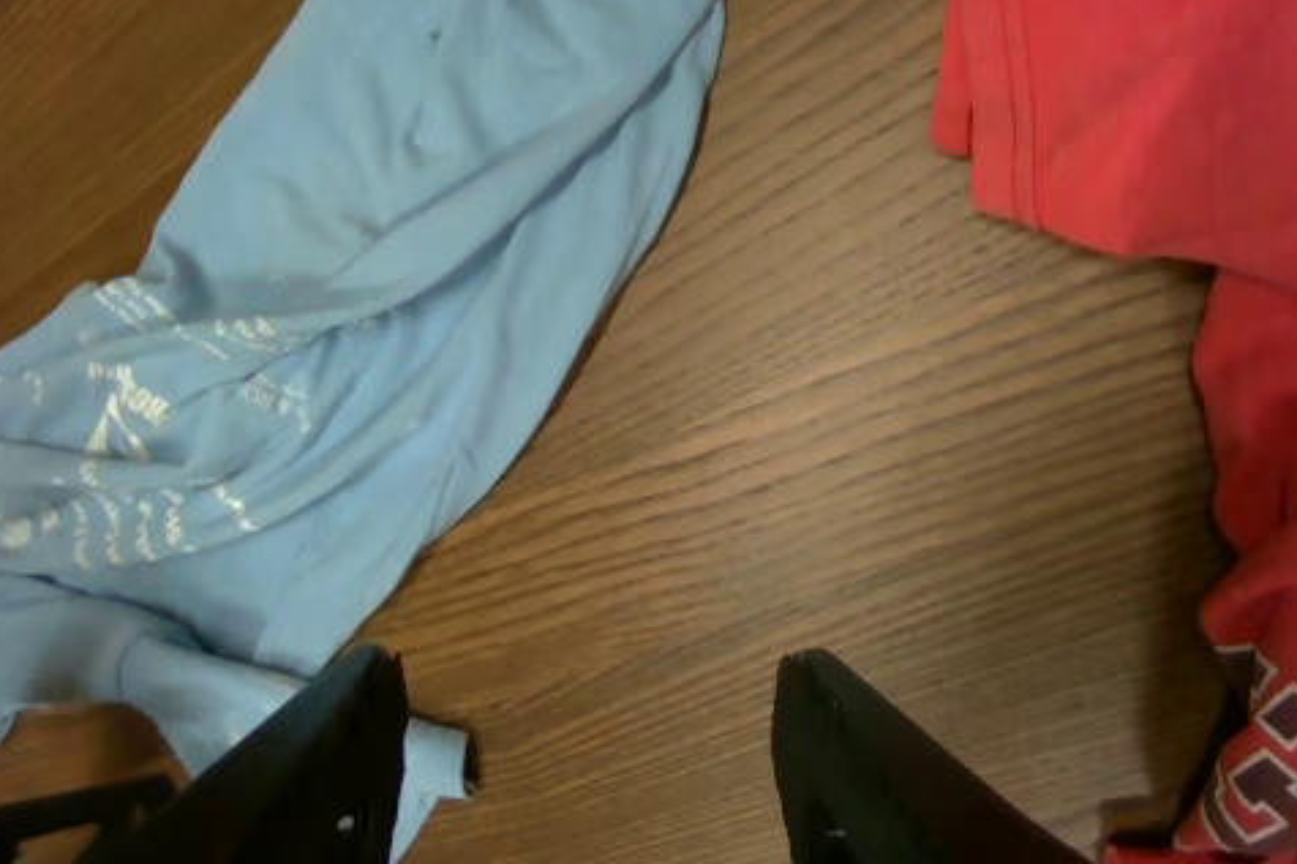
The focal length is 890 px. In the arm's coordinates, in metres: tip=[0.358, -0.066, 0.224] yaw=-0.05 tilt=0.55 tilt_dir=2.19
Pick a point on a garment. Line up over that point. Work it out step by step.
Garment: pixel (143, 513)
Spot straight below the gripper: (827, 466)
Gap right in the image ≈ -0.306 m
Gap up in the image ≈ -0.033 m
Image right, in the arm's axes = (cos(yaw), sin(yaw)) = (cos(-0.05), sin(-0.05)) = (0.999, -0.050)
Image up, in the arm's axes = (-sin(yaw), cos(yaw)) = (0.050, 0.999)
Move = gap right × image right + gap up × image up = -0.306 × (0.999, -0.050) + (-0.033) × (0.050, 0.999) = (-0.307, -0.018) m
Goal = tip + move = (0.358, -0.066) + (-0.307, -0.018) = (0.051, -0.084) m
Length of the move = √((-0.307)² + (-0.018)²) = 0.308 m
Lined up to begin with (within 0.02 m)? 0.308 ≥ 0.02, so no
